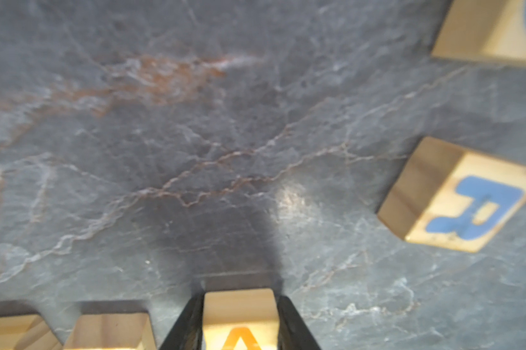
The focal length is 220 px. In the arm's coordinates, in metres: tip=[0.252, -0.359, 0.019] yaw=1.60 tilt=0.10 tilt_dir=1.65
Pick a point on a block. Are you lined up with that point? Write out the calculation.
Block: at (459, 191)
Spot straight below the gripper: (232, 309)
Offset right in the picture ≈ 0.064 m
Offset up in the picture ≈ 0.060 m
Picture right, in the arm's axes = (cos(yaw), sin(yaw)) = (cos(1.60), sin(1.60)) = (-0.029, 1.000)
Picture up, in the arm's axes = (-sin(yaw), cos(yaw)) = (-1.000, -0.029)
Move = offset right * picture right + offset up * picture up = 0.064 * (-0.029, 1.000) + 0.060 * (-1.000, -0.029) = (-0.062, 0.062) m
Target = tip + move = (0.252, -0.359) + (-0.062, 0.062) = (0.190, -0.297) m
Length of the move = sqrt((-0.062)^2 + 0.062^2) = 0.088 m
Lined up (within 0.02 m)? 0.088 >= 0.02, so no
